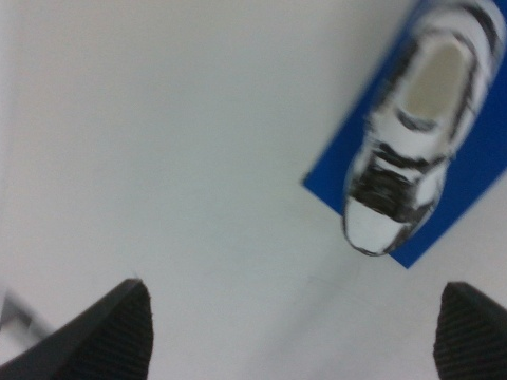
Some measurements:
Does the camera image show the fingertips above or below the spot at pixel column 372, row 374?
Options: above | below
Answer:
above
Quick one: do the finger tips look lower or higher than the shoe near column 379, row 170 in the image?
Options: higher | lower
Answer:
lower
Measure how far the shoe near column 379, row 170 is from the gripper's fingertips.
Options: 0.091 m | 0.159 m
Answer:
0.159 m
